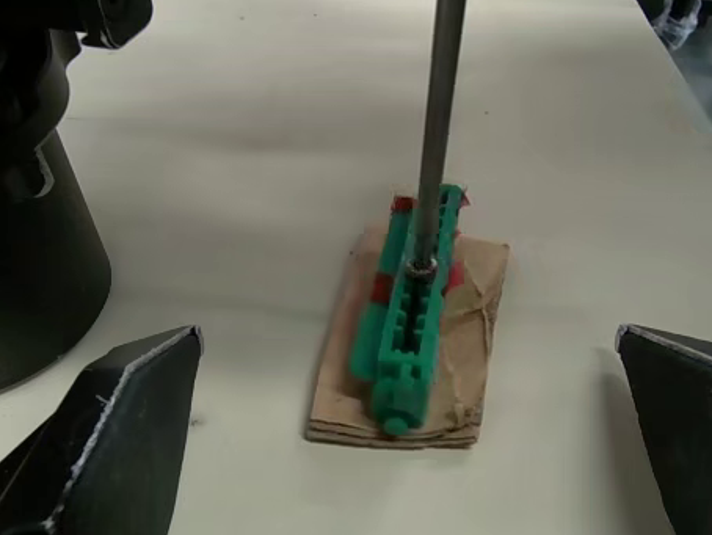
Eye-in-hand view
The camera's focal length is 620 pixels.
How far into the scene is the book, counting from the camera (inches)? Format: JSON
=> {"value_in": null}
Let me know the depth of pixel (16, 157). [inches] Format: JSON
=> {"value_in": 3.3}
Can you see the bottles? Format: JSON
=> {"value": false}
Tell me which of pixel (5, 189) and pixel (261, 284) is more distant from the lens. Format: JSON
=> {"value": "pixel (261, 284)"}
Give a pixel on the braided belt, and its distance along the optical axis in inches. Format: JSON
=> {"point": null, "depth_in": null}
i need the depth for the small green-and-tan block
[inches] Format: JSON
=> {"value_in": 3.8}
